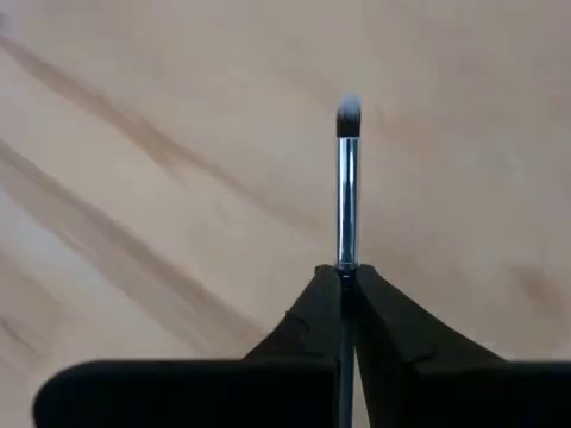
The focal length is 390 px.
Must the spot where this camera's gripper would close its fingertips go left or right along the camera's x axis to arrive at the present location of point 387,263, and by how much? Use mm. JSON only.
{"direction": "right", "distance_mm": 26}

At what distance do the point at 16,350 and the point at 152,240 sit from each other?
0.304ft

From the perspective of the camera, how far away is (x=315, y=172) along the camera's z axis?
0.171 metres

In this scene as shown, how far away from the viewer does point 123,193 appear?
0.647 ft

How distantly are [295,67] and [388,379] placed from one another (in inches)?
5.98

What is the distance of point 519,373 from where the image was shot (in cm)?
3.4

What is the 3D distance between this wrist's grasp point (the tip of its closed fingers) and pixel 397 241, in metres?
0.058

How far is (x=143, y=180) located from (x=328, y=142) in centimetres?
9.4

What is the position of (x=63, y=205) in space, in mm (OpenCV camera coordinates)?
(-116, -5, 206)

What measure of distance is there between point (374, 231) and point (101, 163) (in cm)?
14.3

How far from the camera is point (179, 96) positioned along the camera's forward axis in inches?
7.75

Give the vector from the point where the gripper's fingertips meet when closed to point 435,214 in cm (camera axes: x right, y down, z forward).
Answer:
(4.5, -1.9, 4.6)

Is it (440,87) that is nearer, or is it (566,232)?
(566,232)

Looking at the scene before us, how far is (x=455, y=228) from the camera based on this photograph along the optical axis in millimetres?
151

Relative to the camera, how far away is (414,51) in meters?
0.167

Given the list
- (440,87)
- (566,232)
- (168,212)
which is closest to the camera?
(566,232)

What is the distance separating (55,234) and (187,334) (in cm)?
9.1

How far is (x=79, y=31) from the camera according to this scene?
222mm

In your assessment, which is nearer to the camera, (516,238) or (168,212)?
(516,238)

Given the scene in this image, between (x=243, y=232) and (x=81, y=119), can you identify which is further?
(x=81, y=119)

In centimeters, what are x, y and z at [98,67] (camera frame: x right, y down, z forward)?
(-10.2, -8.0, 21.4)

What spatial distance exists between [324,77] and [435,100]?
0.051 meters

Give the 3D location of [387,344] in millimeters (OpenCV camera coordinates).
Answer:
(18, 23, 67)

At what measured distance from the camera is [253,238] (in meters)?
0.174

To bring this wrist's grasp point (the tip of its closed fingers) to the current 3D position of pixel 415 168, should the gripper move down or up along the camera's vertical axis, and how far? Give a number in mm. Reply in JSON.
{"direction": "up", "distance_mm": 38}

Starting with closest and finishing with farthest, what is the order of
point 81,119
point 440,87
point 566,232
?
point 566,232 < point 440,87 < point 81,119

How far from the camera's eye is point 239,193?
7.08 inches
